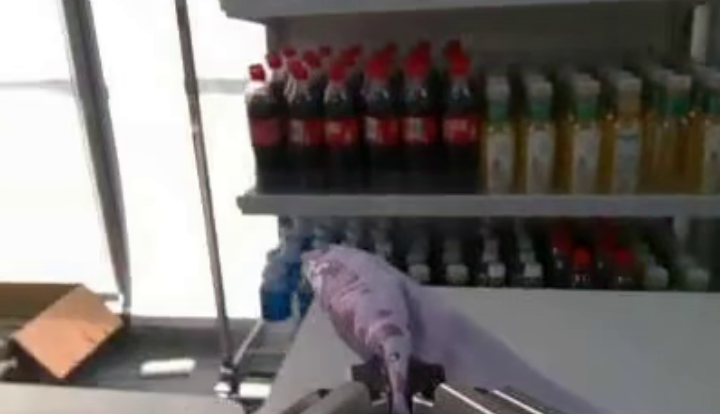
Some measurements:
Q1. which is deeper the spot at (567, 147) or the spot at (136, 199)
A1. spot at (136, 199)

Q2. which is deeper the spot at (652, 179) or the spot at (122, 255)
A2. spot at (122, 255)

Q3. which is deeper the spot at (33, 105) or the spot at (621, 35)
A3. spot at (33, 105)

